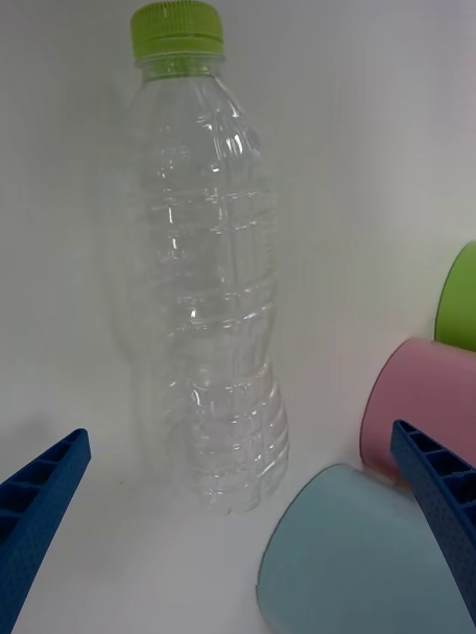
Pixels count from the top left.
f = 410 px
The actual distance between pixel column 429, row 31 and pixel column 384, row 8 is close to 0.066 m.
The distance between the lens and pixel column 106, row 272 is 0.178 m.
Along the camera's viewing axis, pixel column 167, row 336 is 0.208 m out.
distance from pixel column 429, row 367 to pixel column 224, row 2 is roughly 0.326 m
